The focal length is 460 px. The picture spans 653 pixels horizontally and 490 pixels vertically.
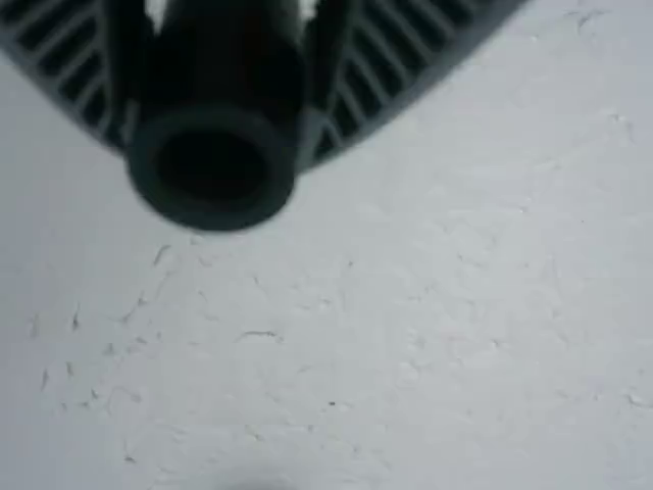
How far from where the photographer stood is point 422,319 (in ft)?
0.72

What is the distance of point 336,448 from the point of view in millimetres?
210

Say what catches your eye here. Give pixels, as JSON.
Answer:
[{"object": "black sleeve", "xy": [212, 168]}]

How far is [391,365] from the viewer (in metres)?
0.22
